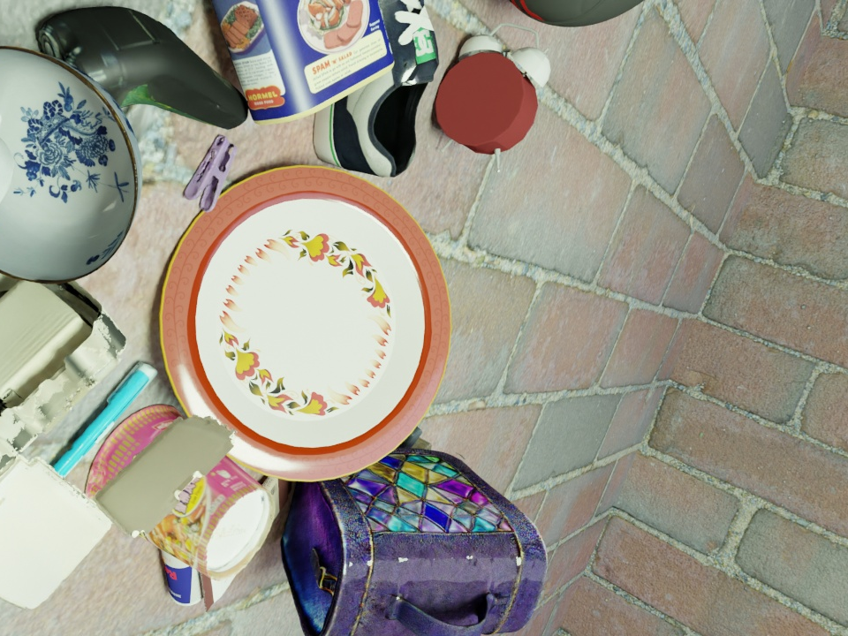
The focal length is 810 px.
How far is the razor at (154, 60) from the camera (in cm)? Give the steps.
Edges: (62, 10), (234, 127)
Physical span across the line of sight ≈ 12.0 cm
Apparent span = √((234 - 62)² + (127 - 10)²) = 208 px
Distance = focal length × physical span / apparent span = 810 × 12.0 / 208 = 46.7 cm
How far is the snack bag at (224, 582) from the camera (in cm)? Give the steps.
Edges: (286, 482), (204, 609)
Physical span across the line of sight ≈ 13.7 cm
Apparent span = √((286 - 204)² + (609 - 482)²) = 151 px
Distance = focal length × physical span / apparent span = 810 × 13.7 / 151 = 73.5 cm
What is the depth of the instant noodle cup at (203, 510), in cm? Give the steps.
Edges: (109, 434), (261, 546)
Physical span across the line of sight ≈ 13.6 cm
Apparent span = √((261 - 109)² + (546 - 434)²) = 189 px
Distance = focal length × physical span / apparent span = 810 × 13.6 / 189 = 58.3 cm
